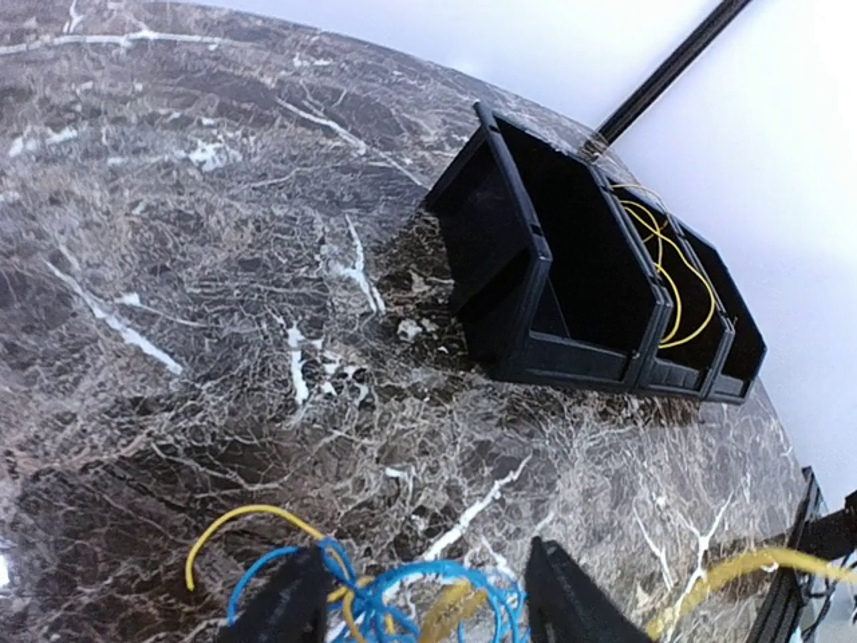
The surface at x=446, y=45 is eighteen millimetres above the table.
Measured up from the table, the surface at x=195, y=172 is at zero millimetres.
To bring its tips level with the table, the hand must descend eighty-eight millimetres.
